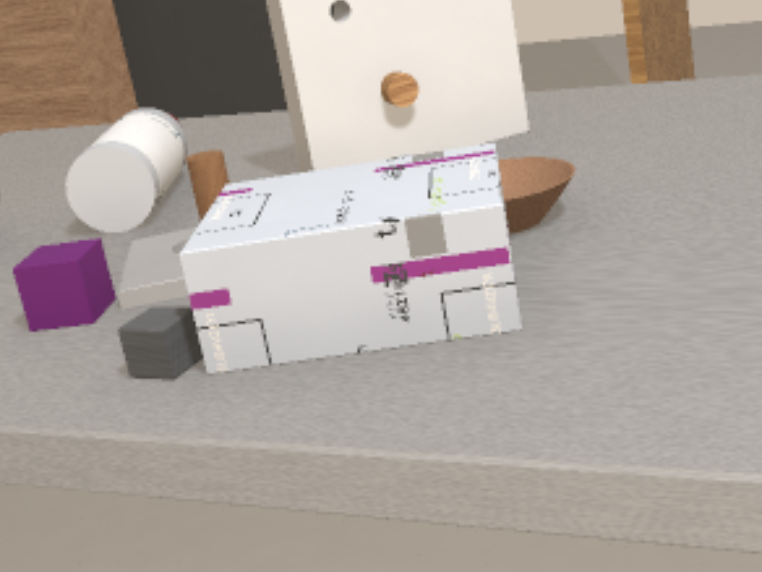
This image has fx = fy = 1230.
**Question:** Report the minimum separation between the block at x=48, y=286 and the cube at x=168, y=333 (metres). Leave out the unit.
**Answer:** 0.079

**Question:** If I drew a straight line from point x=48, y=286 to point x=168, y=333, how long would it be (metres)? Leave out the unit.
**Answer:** 0.126

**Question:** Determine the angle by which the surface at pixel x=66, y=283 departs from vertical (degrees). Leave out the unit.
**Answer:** 0

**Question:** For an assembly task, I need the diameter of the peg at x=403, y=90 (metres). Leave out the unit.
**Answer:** 0.023

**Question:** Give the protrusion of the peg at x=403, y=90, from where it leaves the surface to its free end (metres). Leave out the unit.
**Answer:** 0.013

